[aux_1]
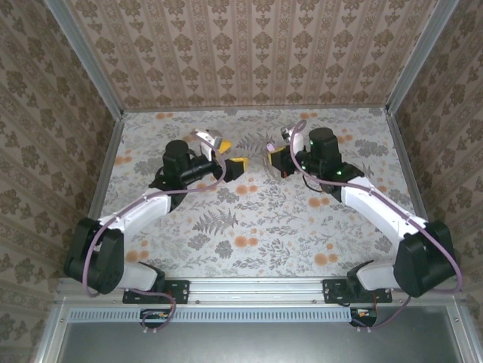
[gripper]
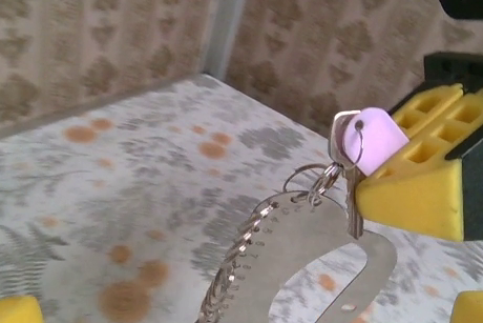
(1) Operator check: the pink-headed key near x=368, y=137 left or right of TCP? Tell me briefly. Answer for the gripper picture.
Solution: Easy: right.
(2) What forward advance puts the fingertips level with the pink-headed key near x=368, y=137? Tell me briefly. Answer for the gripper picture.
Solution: Roughly 2.9 inches.
